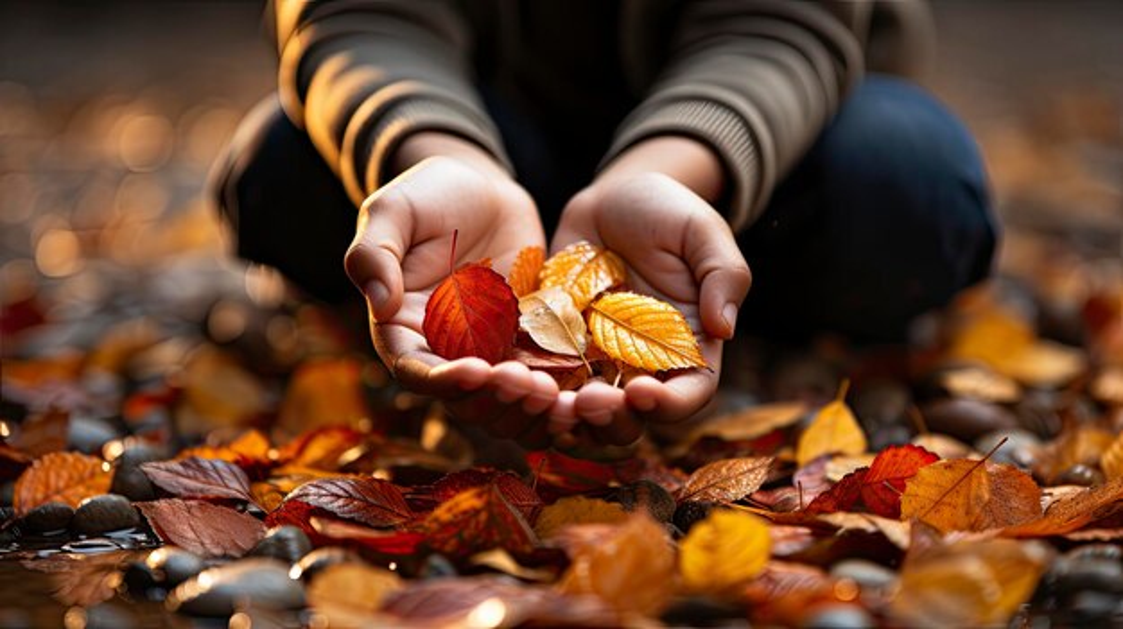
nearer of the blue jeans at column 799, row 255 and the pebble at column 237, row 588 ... pebble
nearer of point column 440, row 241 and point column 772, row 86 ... point column 440, row 241
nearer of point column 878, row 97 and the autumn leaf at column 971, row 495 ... autumn leaf at column 971, row 495
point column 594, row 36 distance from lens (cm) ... 123.3
